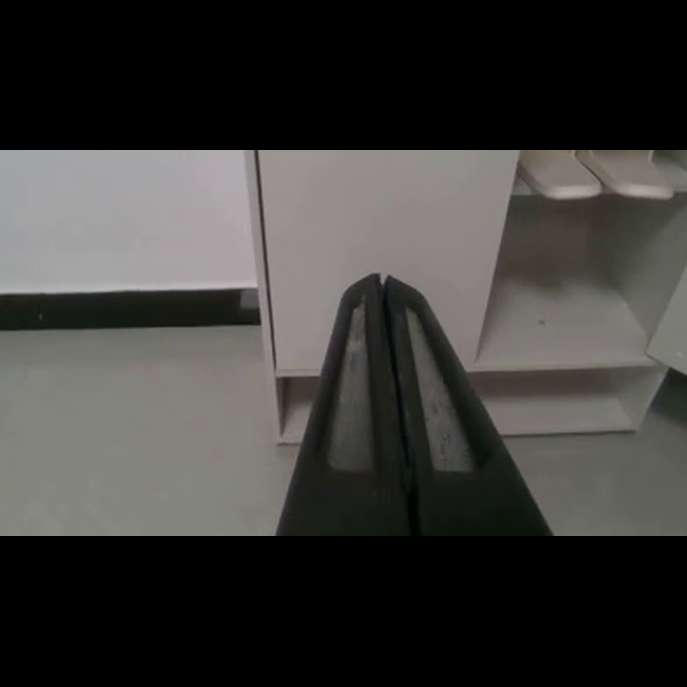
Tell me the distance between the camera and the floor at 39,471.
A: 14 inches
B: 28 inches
B: 28 inches
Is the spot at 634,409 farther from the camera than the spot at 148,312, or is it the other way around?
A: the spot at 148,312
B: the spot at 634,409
A: the spot at 148,312
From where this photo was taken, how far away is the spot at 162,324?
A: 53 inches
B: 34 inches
B: 34 inches
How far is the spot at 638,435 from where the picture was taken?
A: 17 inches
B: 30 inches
B: 30 inches
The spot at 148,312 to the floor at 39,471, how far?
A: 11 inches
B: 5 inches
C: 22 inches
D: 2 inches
A: 11 inches
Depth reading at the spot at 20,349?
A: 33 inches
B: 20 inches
A: 33 inches
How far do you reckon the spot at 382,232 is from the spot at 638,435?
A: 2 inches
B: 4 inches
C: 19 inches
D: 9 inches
C: 19 inches
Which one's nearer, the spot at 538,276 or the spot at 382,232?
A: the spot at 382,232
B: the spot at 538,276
A: the spot at 382,232
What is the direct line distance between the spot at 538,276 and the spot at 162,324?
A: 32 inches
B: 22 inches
B: 22 inches
